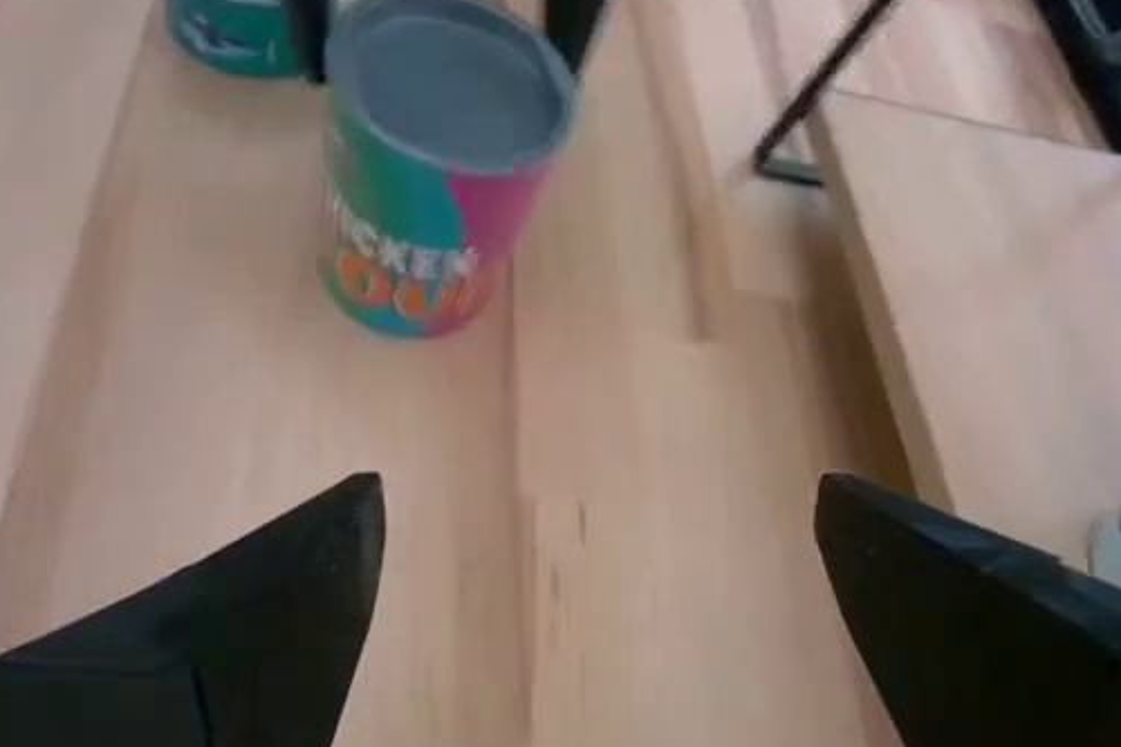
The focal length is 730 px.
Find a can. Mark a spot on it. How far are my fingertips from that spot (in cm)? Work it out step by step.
Where the fingertips would meet: pixel (615, 499), depth ≈ 10.9 cm
Can: pixel (447, 77), depth ≈ 19.2 cm
Ahead = object depth − fingertip depth = 19.2 − 10.9 = 8.3 cm
Right of the fingertips ≈ -3.6 cm
Down from the fingertips ≈ -9.7 cm
Total distance = √(ahead² + right² + down²) = √(8.3² + (-3.6)² + (-9.7)²) = 13.3 cm
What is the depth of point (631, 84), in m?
0.33
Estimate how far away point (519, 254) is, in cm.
27.1
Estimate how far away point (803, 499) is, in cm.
26.2
